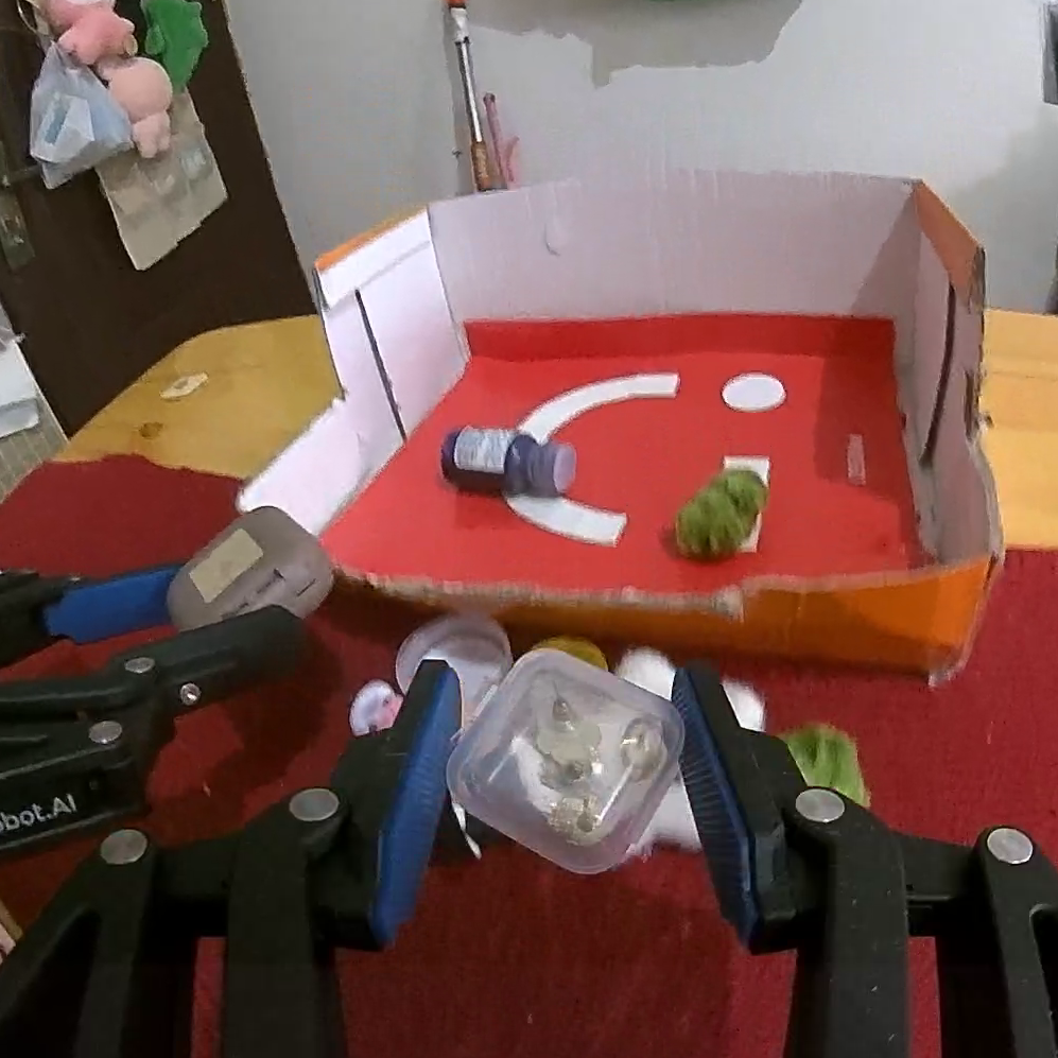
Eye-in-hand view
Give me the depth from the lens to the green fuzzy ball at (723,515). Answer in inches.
Somewhere near 9.0 in.
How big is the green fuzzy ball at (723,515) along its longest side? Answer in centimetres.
close to 3.9 cm
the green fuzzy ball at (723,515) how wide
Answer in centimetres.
Maybe 2.4 cm.
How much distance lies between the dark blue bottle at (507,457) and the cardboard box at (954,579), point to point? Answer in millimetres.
187 mm or so.
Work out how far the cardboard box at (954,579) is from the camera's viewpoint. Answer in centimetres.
15.3 cm from the camera.
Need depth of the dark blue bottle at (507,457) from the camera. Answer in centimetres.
Roughly 28.1 cm.
